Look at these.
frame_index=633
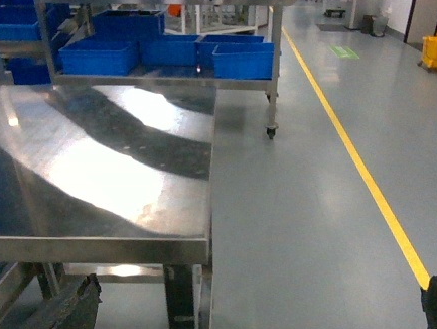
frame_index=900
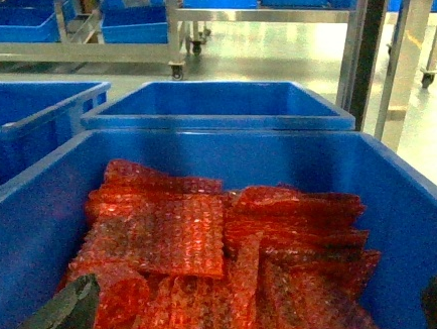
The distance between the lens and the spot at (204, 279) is 35 cm.
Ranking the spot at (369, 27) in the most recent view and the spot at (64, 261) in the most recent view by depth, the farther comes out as the spot at (369, 27) in the most recent view.
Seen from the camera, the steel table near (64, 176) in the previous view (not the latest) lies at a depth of 59 cm.
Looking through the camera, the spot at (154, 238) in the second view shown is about 38 cm away.
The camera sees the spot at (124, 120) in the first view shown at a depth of 80 cm.
